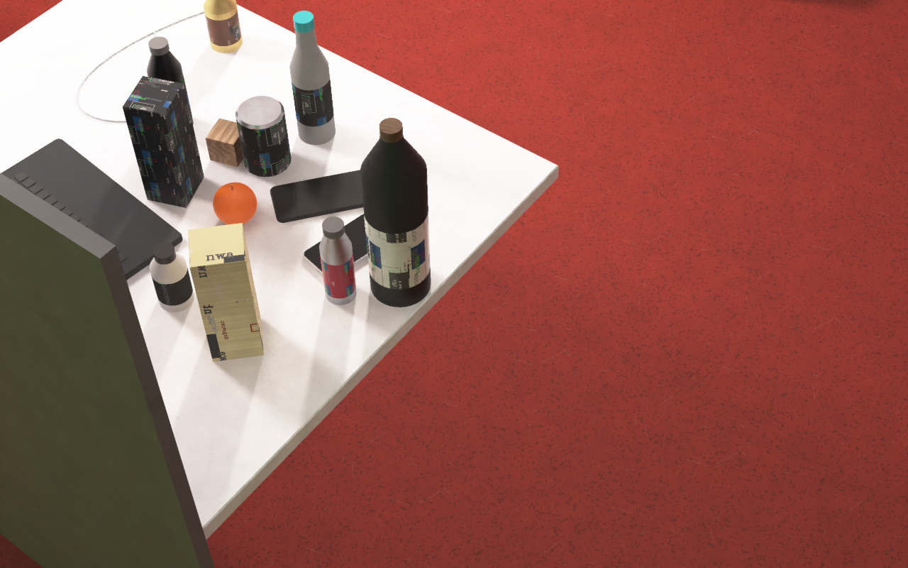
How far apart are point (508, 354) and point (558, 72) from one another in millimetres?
850

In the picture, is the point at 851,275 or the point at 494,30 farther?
the point at 494,30

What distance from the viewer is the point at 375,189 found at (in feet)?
5.60

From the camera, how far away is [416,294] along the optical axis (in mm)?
1871

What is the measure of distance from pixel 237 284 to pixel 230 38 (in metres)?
0.67

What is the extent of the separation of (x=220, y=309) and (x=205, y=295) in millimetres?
36

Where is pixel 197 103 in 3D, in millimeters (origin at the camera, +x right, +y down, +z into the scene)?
(-422, -297, 2165)

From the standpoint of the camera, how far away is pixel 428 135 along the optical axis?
211.1 cm

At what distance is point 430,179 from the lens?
2.05 meters

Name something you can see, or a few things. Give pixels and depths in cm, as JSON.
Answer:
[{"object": "can", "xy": [263, 135], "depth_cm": 198.1}, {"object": "phone", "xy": [317, 197], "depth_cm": 201.3}]

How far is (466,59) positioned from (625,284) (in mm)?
778

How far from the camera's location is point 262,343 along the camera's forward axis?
1817mm

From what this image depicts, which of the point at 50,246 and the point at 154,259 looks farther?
the point at 154,259

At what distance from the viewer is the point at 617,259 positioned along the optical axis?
8.985 feet

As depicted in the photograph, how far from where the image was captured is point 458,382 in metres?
2.54

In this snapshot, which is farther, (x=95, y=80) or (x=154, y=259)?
(x=95, y=80)

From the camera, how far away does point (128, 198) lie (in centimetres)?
200.9

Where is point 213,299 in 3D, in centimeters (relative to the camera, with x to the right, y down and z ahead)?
(-31.5, 2.1, 172.3)
